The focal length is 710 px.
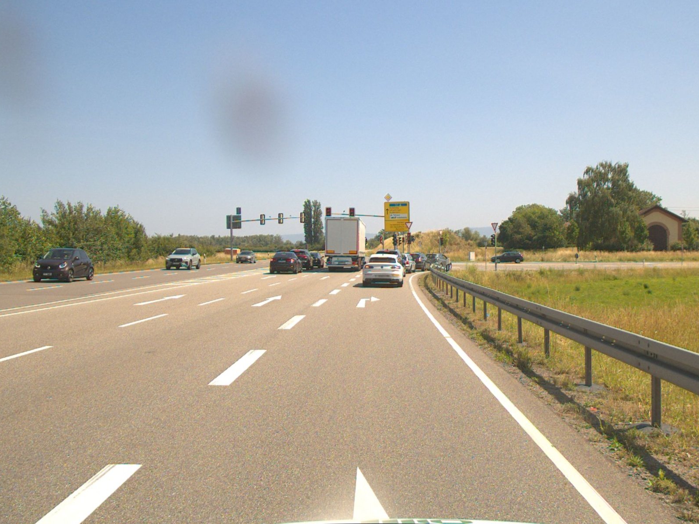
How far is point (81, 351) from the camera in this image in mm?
11142

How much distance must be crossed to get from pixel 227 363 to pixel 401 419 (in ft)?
12.9

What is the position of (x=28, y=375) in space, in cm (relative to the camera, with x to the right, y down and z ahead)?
(-398, 134, 893)

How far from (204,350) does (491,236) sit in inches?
2353

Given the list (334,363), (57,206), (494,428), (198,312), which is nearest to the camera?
(494,428)

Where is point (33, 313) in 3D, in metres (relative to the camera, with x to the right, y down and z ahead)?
(-7.74, 1.20, 17.65)

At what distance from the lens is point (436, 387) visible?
8.12 m

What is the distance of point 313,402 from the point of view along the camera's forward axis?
7.30m

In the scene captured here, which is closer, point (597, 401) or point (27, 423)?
point (27, 423)

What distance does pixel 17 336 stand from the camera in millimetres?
12803

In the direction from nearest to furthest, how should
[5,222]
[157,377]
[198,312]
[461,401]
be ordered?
[461,401] → [157,377] → [198,312] → [5,222]

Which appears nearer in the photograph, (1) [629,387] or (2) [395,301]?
(1) [629,387]

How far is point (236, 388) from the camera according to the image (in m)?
8.09

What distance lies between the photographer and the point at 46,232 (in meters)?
50.0

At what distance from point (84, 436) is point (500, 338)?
824 centimetres

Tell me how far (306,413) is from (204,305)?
47.0ft

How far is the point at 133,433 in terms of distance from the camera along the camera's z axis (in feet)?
20.1

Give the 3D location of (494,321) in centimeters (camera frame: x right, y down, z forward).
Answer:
(323, 127, 1564)

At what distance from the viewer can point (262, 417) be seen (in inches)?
264

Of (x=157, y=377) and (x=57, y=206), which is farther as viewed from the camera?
(x=57, y=206)

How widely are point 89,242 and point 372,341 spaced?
42955 mm

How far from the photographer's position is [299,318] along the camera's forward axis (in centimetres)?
1625

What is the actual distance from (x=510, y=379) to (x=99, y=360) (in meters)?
5.70
